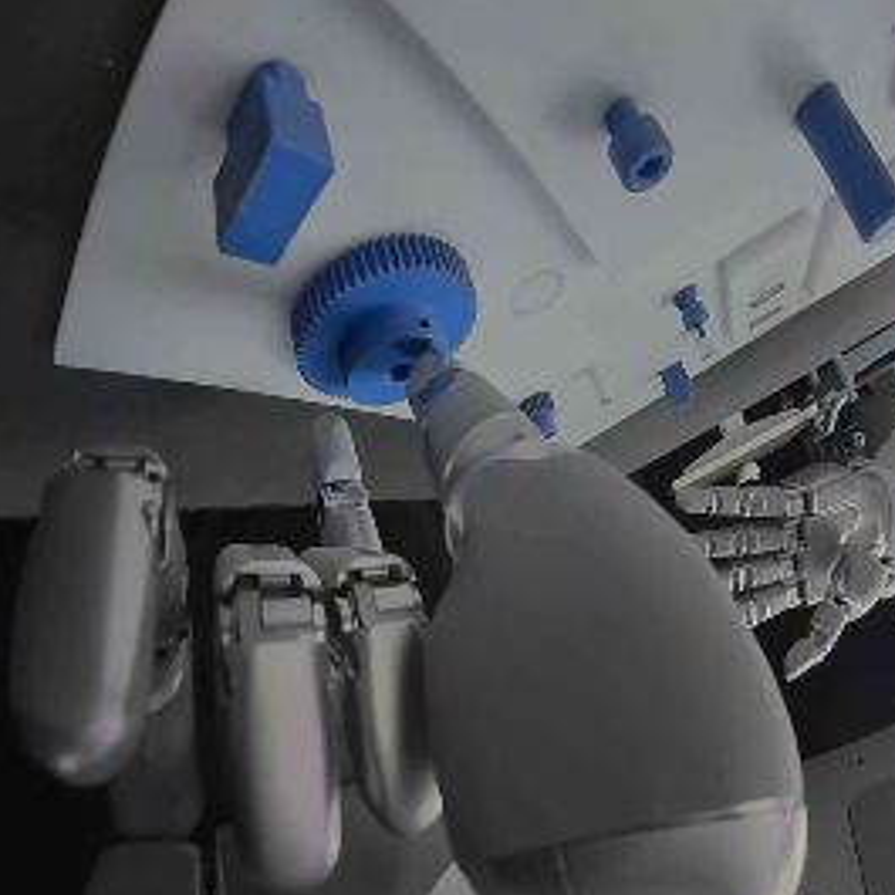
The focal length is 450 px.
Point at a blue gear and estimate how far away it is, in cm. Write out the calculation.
Location: (383, 312)
Edges: (307, 381), (456, 250)
Size in the image = sqrt((456 - 307)**2 + (381 - 250)**2) = 198 px
True size ~ 5.7 cm
Distance from the camera = focal length * true size / size in the image = 450 * 5.7 / 198 = 13.0 cm
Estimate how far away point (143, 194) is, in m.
0.075
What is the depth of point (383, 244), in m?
0.115
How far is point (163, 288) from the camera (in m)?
0.099
